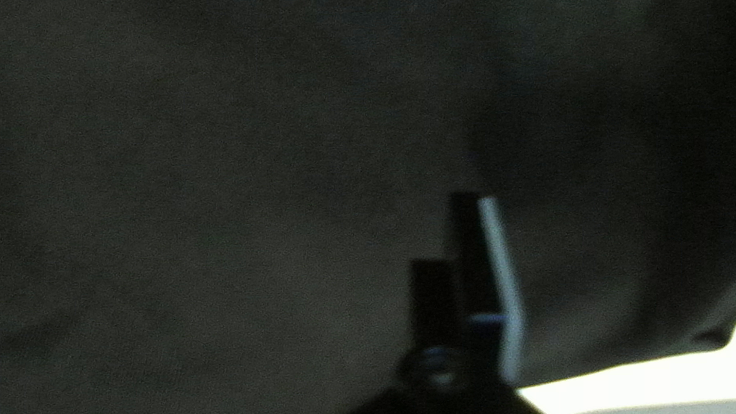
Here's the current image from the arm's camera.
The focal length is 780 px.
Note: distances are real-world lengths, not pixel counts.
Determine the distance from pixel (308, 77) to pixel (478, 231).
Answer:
~5.0 cm.
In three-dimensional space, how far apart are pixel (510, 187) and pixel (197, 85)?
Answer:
~6.7 cm.
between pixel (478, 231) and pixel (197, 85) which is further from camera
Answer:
Pixel (197, 85).
